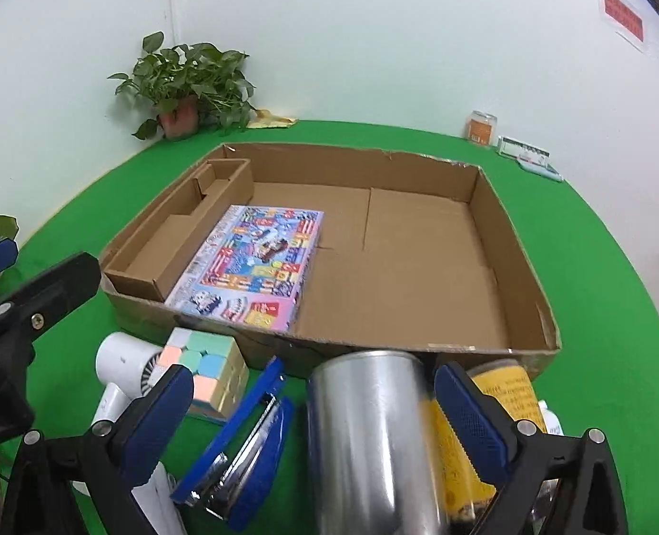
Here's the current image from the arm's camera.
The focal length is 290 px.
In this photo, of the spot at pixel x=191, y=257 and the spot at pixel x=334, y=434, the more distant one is the spot at pixel x=191, y=257.
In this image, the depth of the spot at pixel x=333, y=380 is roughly 17 cm.
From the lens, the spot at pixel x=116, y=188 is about 57 cm away.
